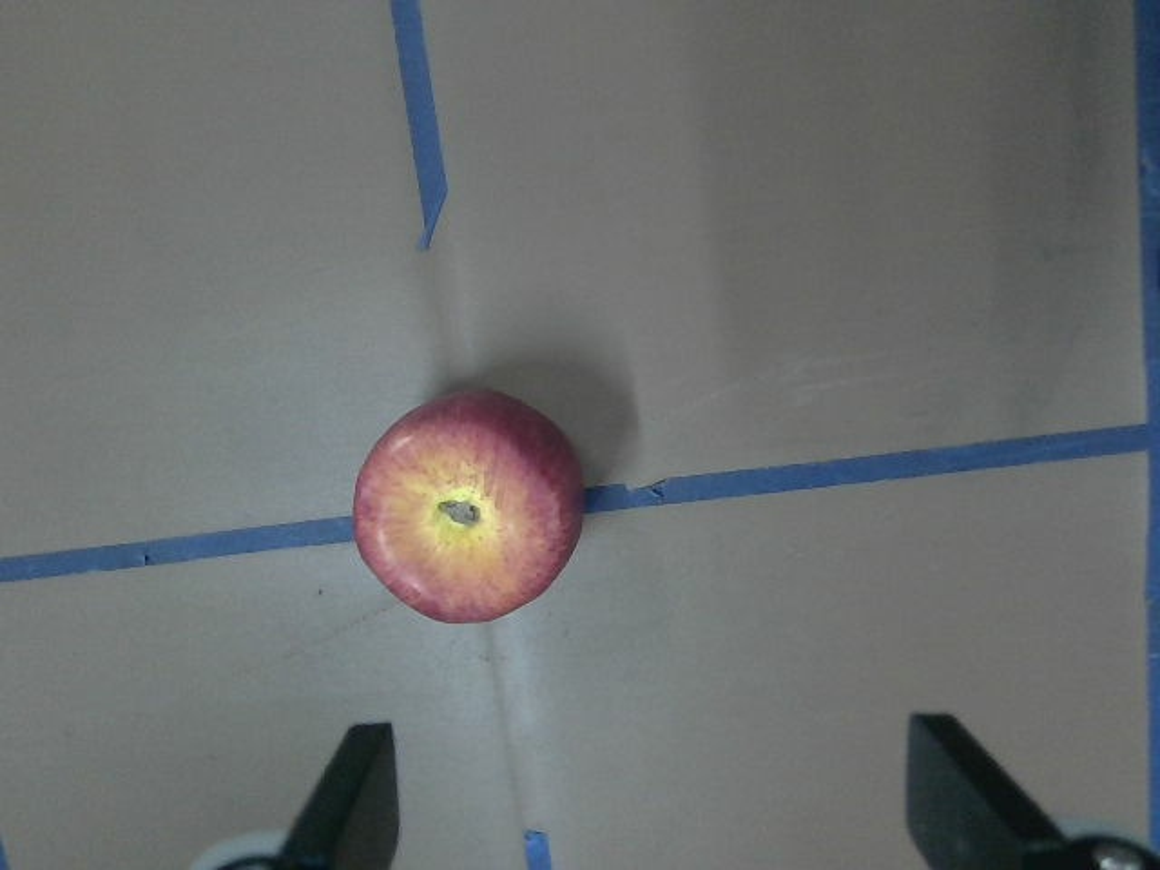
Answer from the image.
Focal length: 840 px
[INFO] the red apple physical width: 7.3 centimetres
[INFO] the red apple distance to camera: 25.5 centimetres
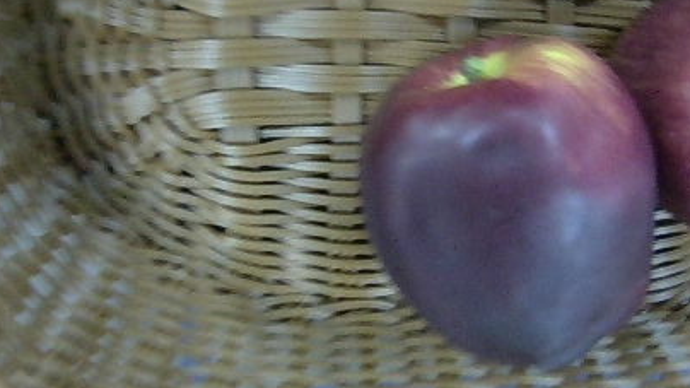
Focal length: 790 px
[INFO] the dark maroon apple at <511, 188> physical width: 7.3 centimetres
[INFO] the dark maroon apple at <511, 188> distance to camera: 18.6 centimetres
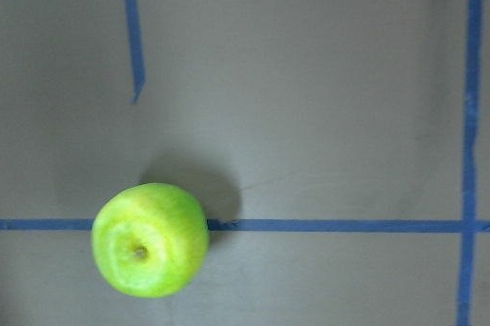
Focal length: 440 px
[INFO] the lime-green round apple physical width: 8.0 centimetres
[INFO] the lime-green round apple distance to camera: 29.9 centimetres
